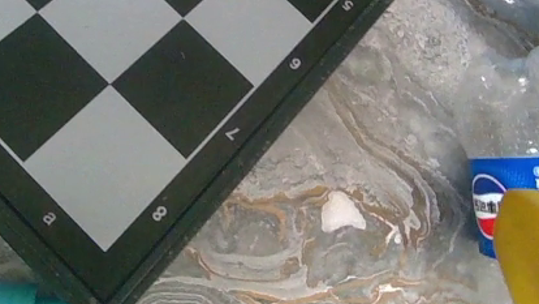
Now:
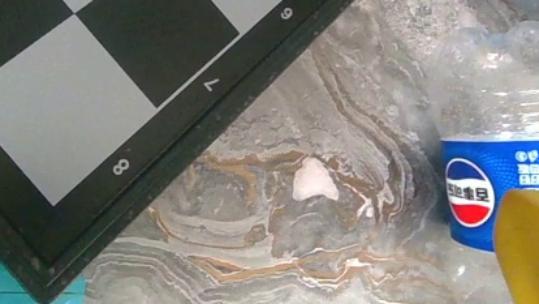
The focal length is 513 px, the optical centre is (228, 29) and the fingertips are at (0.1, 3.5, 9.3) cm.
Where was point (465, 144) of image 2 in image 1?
[488, 161]
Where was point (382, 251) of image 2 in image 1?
[413, 275]
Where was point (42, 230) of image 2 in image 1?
[96, 273]
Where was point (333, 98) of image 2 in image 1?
[352, 133]
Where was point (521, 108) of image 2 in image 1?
out of view
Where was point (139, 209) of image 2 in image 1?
[179, 249]
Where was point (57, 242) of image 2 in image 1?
[110, 282]
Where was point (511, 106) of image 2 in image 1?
[530, 124]
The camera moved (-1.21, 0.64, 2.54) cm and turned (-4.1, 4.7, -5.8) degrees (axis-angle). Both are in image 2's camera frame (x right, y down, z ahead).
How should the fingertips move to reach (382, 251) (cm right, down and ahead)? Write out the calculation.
Same point in image 1: (413, 275)
Lens distortion: small
With the camera's turn undone = (413, 275) rotated by (4.1, -4.7, 5.8) degrees = (339, 240)
Shift in x = 339 − 382 = -43 px
Pixels from centre = 339 − 228 = 111 px
Depth = (focal length × move right − pixels from centre × move ahead) / shift = (513 × (-1.21) − 111 × 2.54) / (-43) = (-620.73 − 281.94) / (-43) = -902.67 / (-43) = 21.0 cm
Right of the camera = (x − centre x) × depth / focal length = (382 − 228) × 21.0 / 513 = 6.3 cm
Down from the camera = (y − centre y) × depth / focal length = (251 − 29) × 21.0 / 513 = 9.1 cm
Offset = (right, down, depth) − fingertips = (6.3, 9.1, 21.0) − (0.1, 3.5, 9.3) = (6.2, 5.6, 11.7) cm
Is that point where the fingertips would close? no
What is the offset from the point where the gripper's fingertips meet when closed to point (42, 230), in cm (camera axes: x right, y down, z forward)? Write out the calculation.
Same point in image 1: (96, 273)
Lens distortion: small
With the camera's turn undone = (96, 273) rotated by (4.1, -4.7, 5.8) degrees = (33, 219)
Shift in y = 219 − 230 = -11 px
Pixels from centre = 219 − 29 = 190 px
Depth = (focal length × move down − pixels from centre × move ahead) / shift = (513 × 0.64 − 190 × 2.54) / (-11) = (328.32 − 482.6) / (-11) = -154.28 / (-11) = 14.0 cm
Right of the camera = (x − centre x) × depth / focal length = (42 − 228) × 14.0 / 513 = -5.1 cm
Down from the camera = (y − centre y) × depth / focal length = (230 − 29) × 14.0 / 513 = 5.5 cm
Offset = (right, down, depth) − fingertips = (-5.1, 5.5, 14.0) − (0.1, 3.5, 9.3) = (-5.2, 2.0, 4.7) cm
Is that point where the fingertips would close? no
